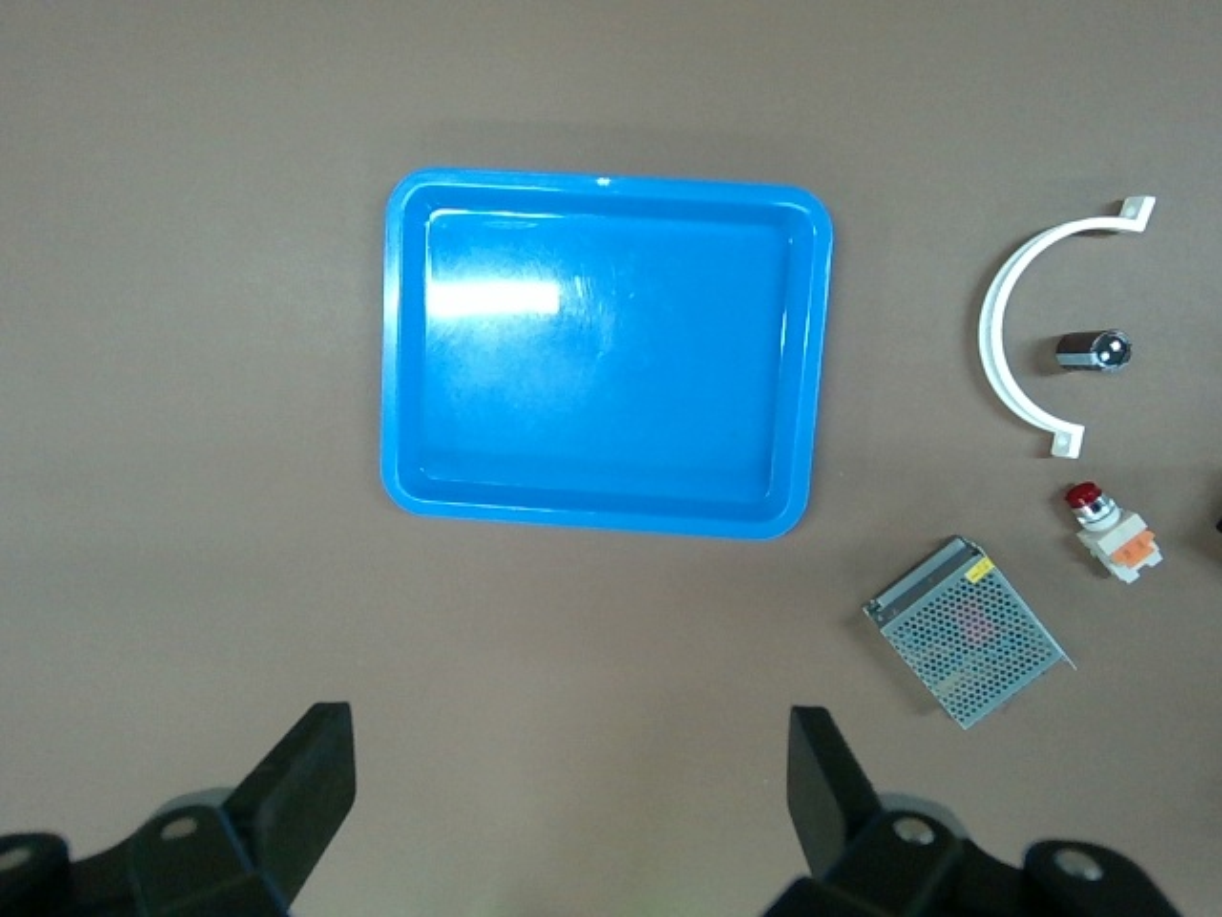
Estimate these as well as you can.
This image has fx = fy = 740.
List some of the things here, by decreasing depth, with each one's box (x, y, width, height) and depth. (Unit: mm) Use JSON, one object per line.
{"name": "blue plastic tray", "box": [382, 170, 450, 369], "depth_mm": 584}
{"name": "metal power supply", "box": [863, 537, 206, 193], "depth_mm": 561}
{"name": "white curved handle", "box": [980, 197, 175, 261], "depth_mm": 536}
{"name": "black metal cylinder", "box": [1056, 329, 76, 44], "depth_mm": 524}

